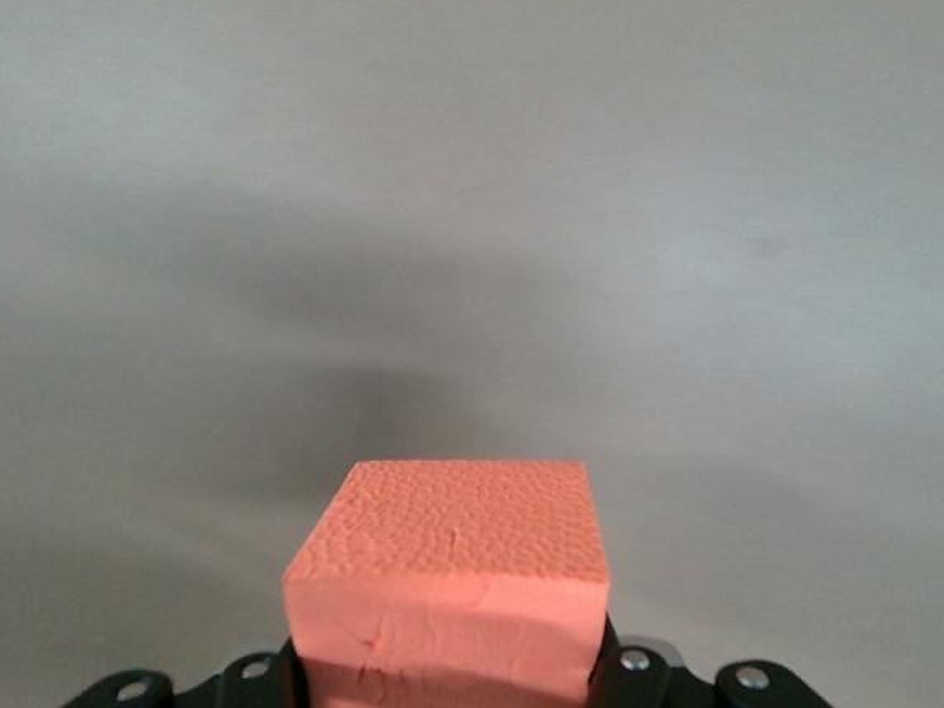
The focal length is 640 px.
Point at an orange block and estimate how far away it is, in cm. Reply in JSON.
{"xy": [446, 585], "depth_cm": 11.4}
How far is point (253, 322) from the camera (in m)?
0.303
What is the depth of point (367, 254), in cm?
29.4
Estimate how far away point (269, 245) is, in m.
0.296
